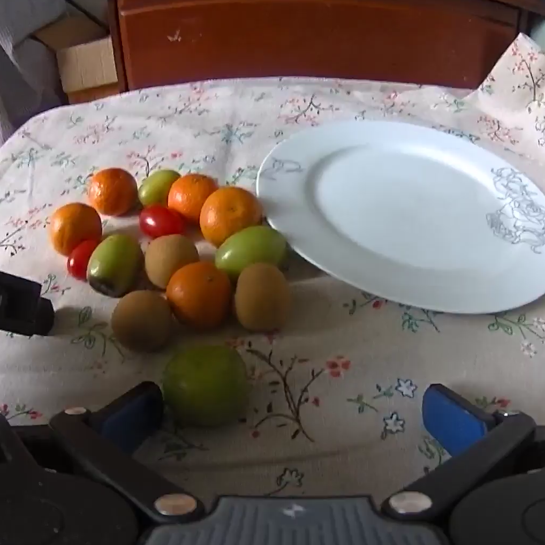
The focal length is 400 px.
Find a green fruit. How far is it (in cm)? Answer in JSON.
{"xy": [206, 388], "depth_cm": 13.2}
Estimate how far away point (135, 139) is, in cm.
31.5
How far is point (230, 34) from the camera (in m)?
0.337
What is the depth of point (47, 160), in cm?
29.9
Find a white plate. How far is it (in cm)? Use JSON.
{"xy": [411, 214], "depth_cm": 23.4}
